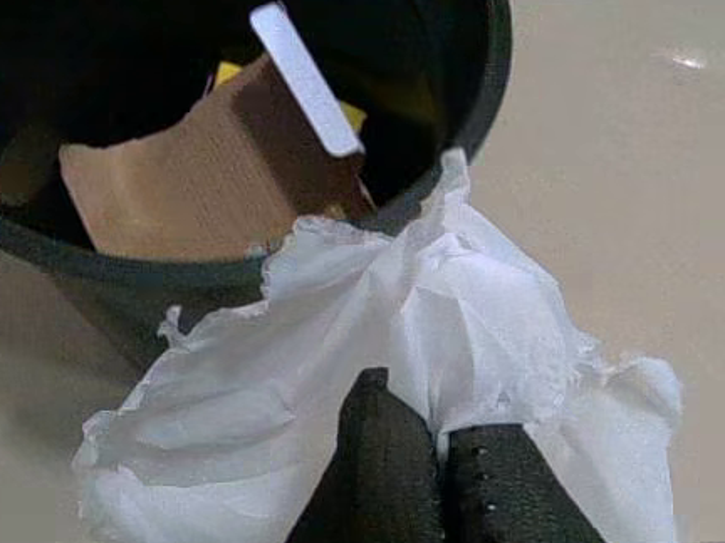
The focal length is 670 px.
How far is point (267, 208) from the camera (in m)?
0.387
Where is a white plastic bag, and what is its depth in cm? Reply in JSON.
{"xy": [200, 475], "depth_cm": 11.9}
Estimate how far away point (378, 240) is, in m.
0.131
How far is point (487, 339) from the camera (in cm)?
8.7
